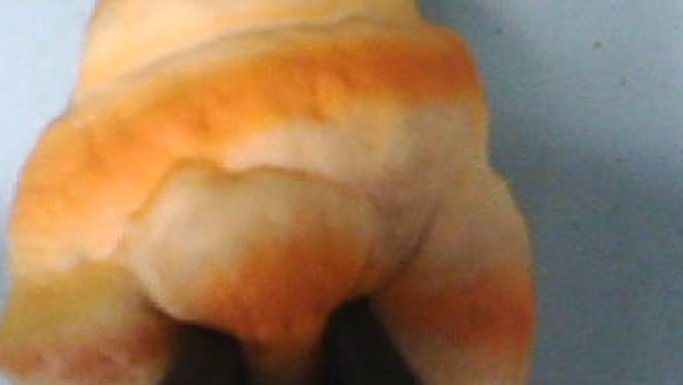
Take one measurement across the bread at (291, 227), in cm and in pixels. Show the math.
True size ≈ 6.6 cm
Edge pixels: (74, 90), (525, 375)
Size in the image = √((525 − 74)² + (375 − 90)²) = 534 px
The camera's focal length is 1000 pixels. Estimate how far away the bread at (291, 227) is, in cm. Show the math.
Depth = focal length × true size / size in the image = 1000 × 6.6 / 534 = 12.4 cm
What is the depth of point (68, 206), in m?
0.116
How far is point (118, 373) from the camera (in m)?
0.109
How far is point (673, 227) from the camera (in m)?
0.166
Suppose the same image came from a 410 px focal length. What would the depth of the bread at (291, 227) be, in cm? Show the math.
Depth = focal length × true size / size in the image = 410 × 6.6 / 534 = 5.1 cm
